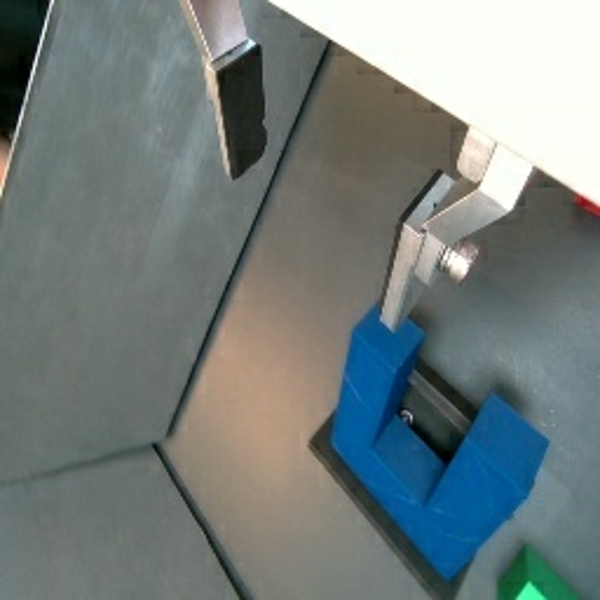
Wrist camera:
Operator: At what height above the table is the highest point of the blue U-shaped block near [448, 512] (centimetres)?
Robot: 9.4 centimeters
